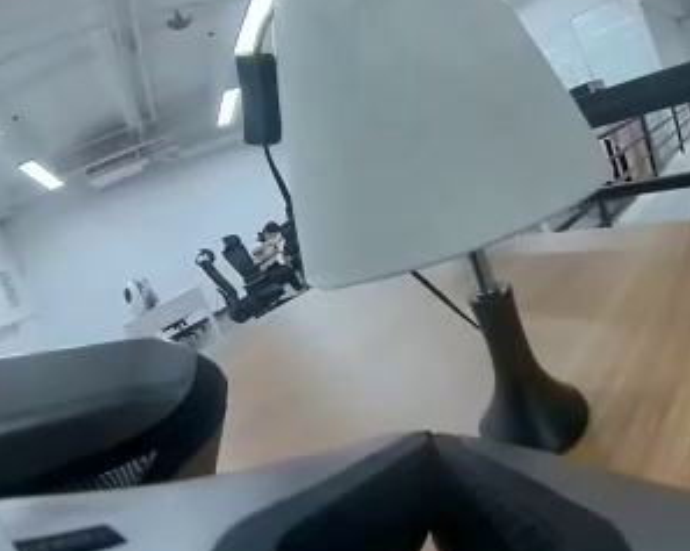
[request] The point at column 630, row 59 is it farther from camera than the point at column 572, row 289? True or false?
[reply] True
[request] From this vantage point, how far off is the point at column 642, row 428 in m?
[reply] It's about 0.19 m away.
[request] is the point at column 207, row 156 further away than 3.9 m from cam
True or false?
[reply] True
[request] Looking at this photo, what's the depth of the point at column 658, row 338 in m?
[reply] Its depth is about 0.25 m.
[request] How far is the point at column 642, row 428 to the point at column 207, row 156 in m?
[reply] Somewhere around 5.67 m.
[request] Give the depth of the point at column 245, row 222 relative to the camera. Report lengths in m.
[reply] It's 5.06 m away.
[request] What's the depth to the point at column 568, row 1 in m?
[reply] The point at column 568, row 1 sits about 3.25 m away.
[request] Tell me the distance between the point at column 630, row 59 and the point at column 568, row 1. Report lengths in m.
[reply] I get 1.20 m.
